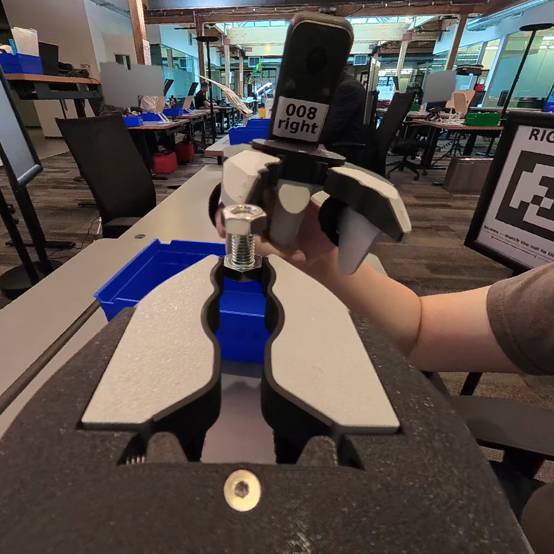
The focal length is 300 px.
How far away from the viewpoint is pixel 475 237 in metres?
0.82

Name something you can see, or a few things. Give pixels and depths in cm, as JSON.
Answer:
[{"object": "silver bolt", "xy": [241, 245], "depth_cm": 12.1}, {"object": "hex nut", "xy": [243, 219], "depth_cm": 11.4}, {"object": "grey table", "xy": [21, 338], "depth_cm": 45.6}, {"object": "blue bin", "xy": [158, 268], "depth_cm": 59.0}]

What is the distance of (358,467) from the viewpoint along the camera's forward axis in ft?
0.20

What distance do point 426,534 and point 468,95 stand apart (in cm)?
540.1

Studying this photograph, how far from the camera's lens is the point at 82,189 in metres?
3.71

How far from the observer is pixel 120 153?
4.572 ft

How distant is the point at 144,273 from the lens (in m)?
0.54

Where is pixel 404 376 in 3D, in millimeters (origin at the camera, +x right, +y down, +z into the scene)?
(30, 25, 78)

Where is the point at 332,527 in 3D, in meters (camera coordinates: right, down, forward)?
(0.008, 0.038, 0.047)

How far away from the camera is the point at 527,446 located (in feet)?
1.65

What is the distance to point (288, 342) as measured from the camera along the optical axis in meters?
0.08

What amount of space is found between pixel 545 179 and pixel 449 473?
79.8 centimetres

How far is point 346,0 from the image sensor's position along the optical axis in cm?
491.0

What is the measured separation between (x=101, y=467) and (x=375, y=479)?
1.90 inches

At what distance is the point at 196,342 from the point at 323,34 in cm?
22.1
